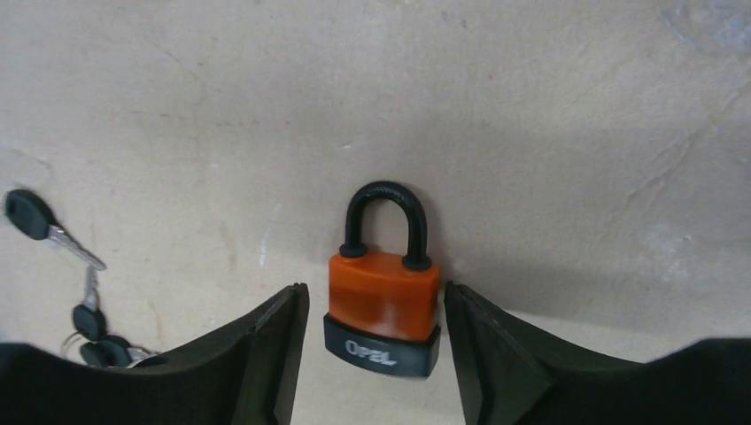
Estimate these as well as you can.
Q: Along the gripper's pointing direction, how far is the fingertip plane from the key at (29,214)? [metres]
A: ~0.062 m
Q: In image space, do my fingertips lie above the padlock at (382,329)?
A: yes
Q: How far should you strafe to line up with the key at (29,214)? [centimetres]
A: left by 19.2 cm
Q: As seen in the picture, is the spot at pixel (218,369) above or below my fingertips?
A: below
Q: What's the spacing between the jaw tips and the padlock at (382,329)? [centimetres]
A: ~1.6 cm
